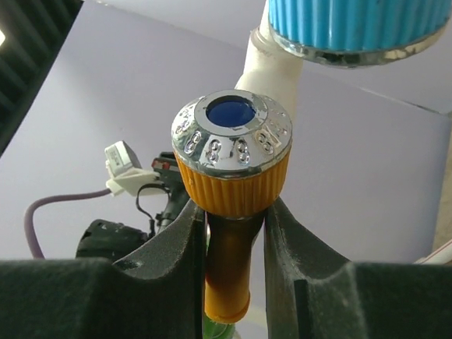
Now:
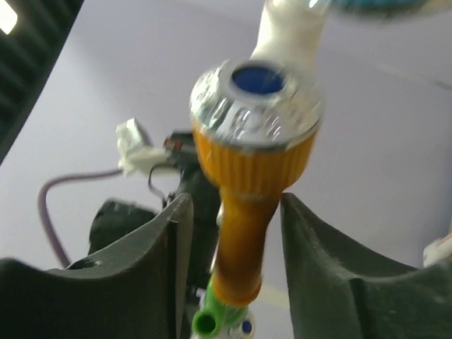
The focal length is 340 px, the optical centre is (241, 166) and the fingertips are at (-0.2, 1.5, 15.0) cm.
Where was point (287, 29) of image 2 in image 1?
[270, 59]
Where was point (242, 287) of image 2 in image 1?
[230, 304]
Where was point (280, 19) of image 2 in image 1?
[263, 50]
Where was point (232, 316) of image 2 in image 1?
[220, 334]
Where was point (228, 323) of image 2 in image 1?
out of view
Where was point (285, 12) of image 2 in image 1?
[268, 44]
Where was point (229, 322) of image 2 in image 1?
out of view
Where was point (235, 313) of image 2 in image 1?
[223, 331]
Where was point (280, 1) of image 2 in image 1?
[266, 34]
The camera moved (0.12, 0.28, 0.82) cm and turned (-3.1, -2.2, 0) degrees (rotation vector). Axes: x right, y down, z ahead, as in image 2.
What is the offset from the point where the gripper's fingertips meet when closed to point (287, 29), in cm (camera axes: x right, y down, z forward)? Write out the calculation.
Match in image 1: (270, 59)
Lens distortion: small, but the point shifts too little to triangulate reliably
Estimated depth ≈ 17.8 cm
Right of the camera = (x - centre x) · depth / focal length = (287 - 241) · 17.8 / 340 = 2.4 cm
Down from the camera = (y - centre y) · depth / focal length = (29 - 166) · 17.8 / 340 = -7.2 cm
Offset = (right, down, depth) - fingertips = (2.4, -7.2, 17.8) - (-0.2, 1.5, 15.0) = (2.6, -8.7, 2.8) cm
Would closing now pinch that exact spot? no
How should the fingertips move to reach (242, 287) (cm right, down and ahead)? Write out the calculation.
Match in image 1: (230, 304)
Lens distortion: small
Corrected for the turn = (230, 304) rotated by (3.1, 2.2, 0) degrees = (243, 283)
Parallax in y = 283 - 287 = -4 px, too small to triangulate
Estimated depth ≈ 13.0 cm
Right of the camera = (x - centre x) · depth / focal length = (242 - 241) · 13.0 / 340 = 0.0 cm
Down from the camera = (y - centre y) · depth / focal length = (287 - 166) · 13.0 / 340 = 4.6 cm
Offset = (right, down, depth) - fingertips = (0.0, 4.6, 13.0) - (-0.2, 1.5, 15.0) = (0.2, 3.1, -2.0) cm
Would closing now pinch that exact spot? maybe
